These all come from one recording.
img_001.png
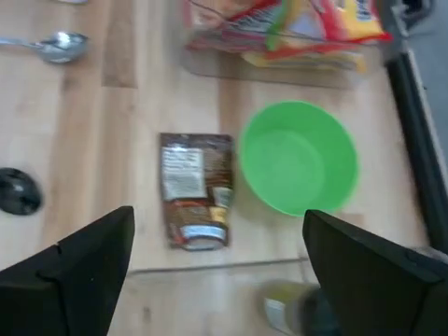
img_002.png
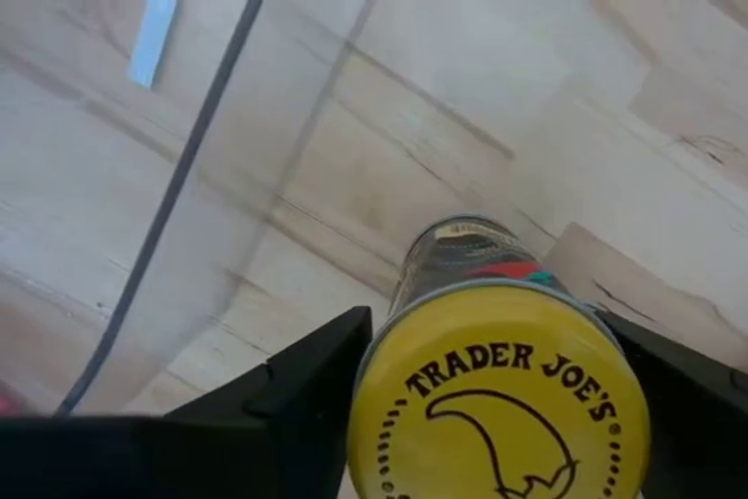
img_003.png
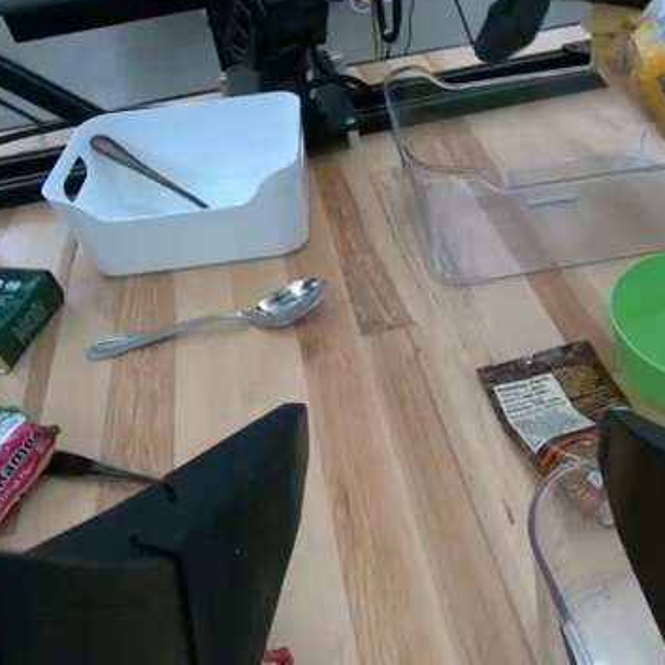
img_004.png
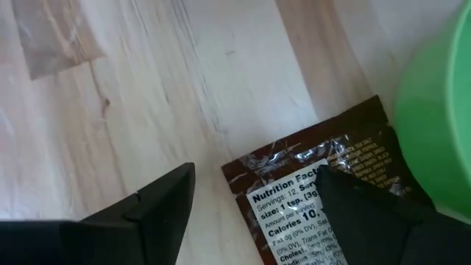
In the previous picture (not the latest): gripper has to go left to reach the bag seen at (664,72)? No.
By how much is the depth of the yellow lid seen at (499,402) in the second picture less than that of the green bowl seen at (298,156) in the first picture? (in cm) 26.9
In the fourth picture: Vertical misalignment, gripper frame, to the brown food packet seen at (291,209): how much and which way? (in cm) 1.0 down
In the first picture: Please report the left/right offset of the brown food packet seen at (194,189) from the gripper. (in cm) 0.9 to the left
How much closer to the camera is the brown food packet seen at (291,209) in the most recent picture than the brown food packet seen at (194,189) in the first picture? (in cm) 20.1
